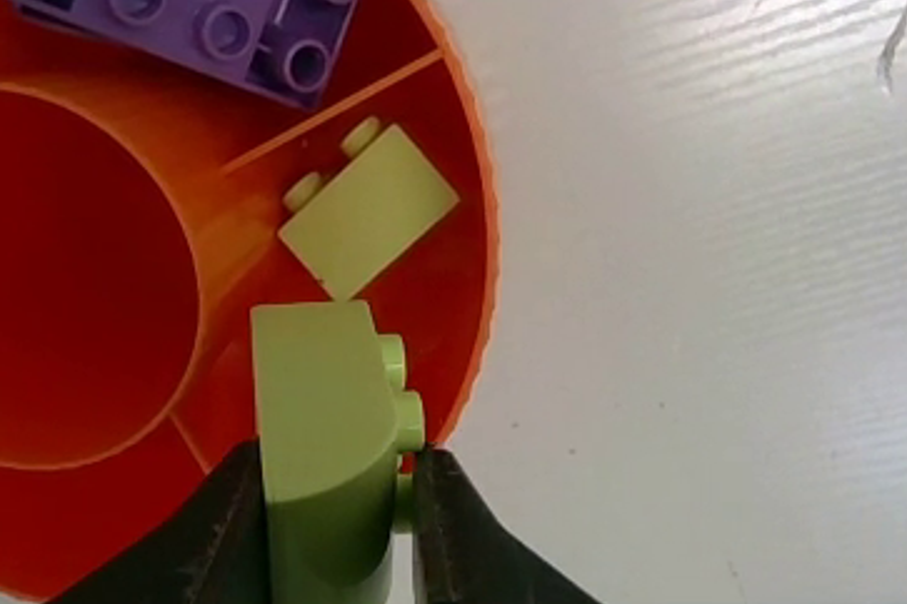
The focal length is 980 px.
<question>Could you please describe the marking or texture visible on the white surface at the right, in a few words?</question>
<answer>Faint, fine parallel lines</answer>
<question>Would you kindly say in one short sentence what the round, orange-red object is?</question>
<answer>It is a plastic container with divided compartments.</answer>
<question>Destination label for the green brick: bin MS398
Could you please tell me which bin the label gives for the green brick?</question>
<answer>Bin MS398</answer>
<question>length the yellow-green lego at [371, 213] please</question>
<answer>roughly 31mm</answer>
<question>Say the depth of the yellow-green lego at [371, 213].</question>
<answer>roughly 184mm</answer>
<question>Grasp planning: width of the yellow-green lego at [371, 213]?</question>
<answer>roughly 19mm</answer>
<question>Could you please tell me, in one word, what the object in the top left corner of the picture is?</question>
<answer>Brick</answer>
